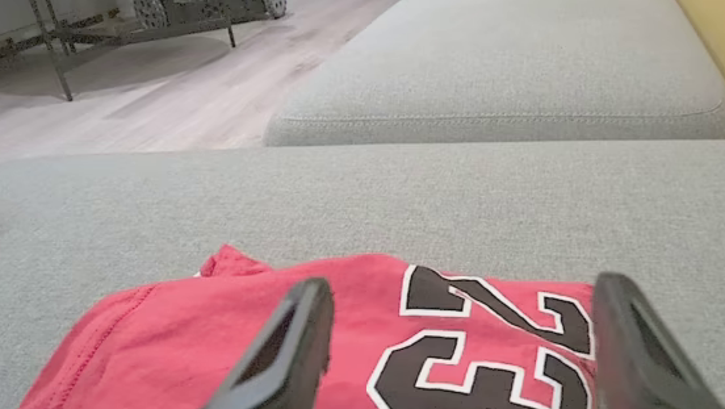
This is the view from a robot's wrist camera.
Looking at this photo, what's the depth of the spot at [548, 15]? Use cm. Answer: 89.7
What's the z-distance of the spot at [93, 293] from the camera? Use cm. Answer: 37.9
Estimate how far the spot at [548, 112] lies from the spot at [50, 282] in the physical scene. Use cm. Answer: 46.9
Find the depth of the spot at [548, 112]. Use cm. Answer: 65.5
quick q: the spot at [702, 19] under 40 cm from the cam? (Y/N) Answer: N.
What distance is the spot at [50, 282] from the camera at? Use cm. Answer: 39.9
